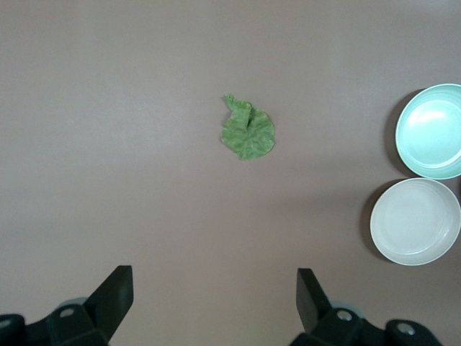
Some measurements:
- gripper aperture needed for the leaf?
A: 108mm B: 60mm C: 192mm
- A: 108mm
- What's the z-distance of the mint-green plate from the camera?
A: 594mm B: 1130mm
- A: 594mm
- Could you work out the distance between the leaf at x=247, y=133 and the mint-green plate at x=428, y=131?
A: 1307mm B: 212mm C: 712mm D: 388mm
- D: 388mm
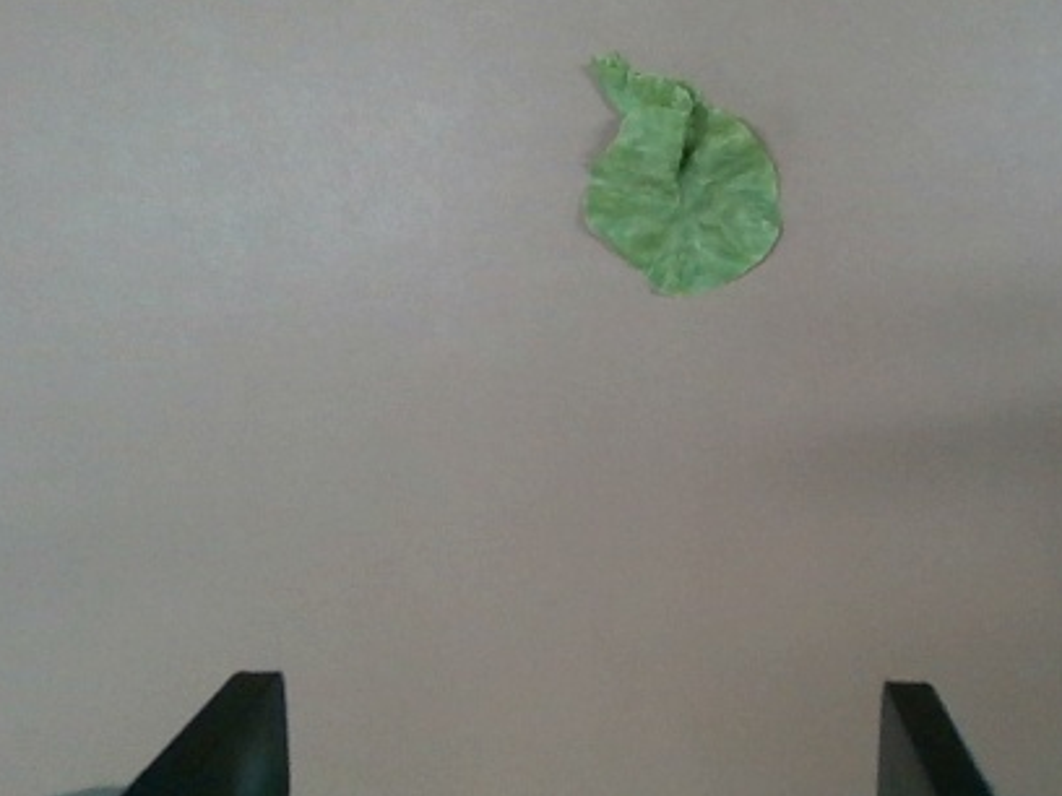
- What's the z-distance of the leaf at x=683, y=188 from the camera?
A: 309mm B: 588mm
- B: 588mm
